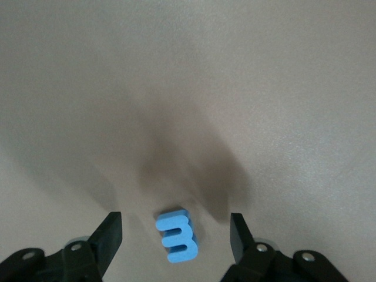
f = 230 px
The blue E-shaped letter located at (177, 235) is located 6 millimeters from the end effector's fingertips.
